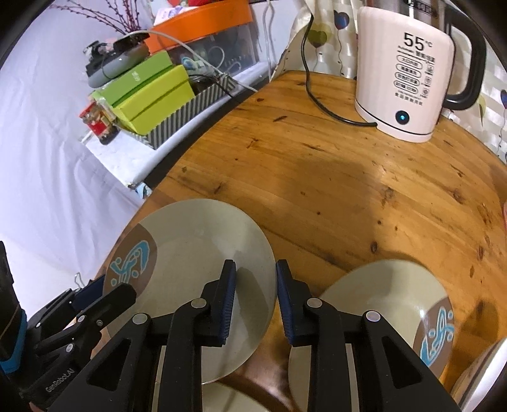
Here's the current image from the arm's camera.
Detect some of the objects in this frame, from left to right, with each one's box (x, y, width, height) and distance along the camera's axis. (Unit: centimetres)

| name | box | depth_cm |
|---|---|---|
| green box | [92, 51, 81, 57] | 24.4 |
| striped box | [120, 76, 116, 74] | 29.5 |

